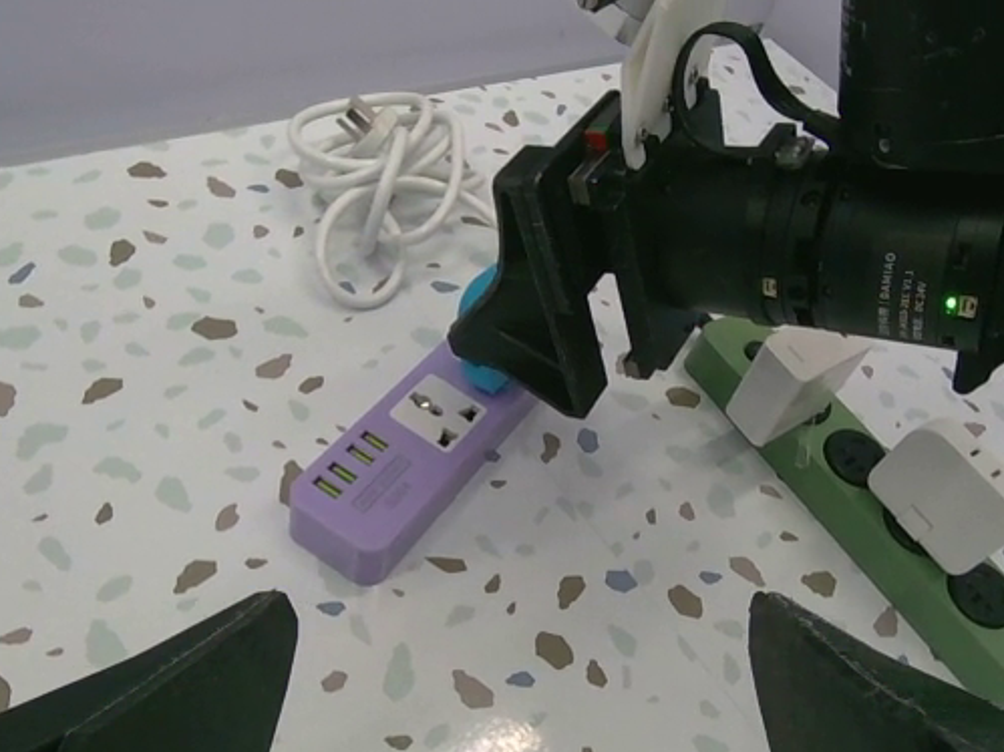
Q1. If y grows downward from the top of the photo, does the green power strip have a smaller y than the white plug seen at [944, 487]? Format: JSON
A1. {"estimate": "no"}

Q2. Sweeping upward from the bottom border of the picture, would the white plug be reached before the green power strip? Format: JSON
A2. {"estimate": "no"}

